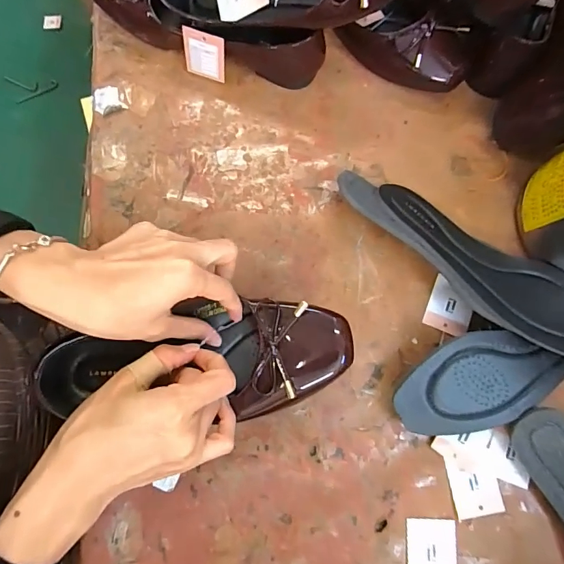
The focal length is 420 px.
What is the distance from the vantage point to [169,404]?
255mm

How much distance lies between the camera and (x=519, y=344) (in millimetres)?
359

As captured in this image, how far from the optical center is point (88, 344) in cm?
33.4

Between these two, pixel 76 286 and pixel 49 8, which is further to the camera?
pixel 49 8

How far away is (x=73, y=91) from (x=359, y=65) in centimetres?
102.8

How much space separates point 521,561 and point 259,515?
0.713 feet

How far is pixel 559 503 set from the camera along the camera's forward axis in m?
0.355

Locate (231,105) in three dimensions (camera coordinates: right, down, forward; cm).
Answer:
(-5.1, -17.7, 41.4)

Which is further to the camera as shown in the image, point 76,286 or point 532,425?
point 532,425

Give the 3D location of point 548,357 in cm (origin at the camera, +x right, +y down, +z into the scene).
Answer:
(21.8, 6.1, 35.9)

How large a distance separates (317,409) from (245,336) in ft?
0.307

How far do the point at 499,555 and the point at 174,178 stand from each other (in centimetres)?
43.1

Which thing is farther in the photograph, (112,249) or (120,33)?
(120,33)

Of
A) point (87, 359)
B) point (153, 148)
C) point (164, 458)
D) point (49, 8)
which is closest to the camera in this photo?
point (164, 458)

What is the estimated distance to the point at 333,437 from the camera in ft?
1.203

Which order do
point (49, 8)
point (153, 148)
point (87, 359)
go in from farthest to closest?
1. point (49, 8)
2. point (153, 148)
3. point (87, 359)

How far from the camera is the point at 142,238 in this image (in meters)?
0.290

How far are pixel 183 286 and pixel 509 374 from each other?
27.5cm

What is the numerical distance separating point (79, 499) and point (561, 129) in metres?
0.466

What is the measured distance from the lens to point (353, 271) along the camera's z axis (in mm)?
391

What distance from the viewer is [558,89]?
366 mm

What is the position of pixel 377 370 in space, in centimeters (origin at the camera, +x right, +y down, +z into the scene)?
(8.4, 7.8, 38.0)

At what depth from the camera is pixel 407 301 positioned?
391 mm
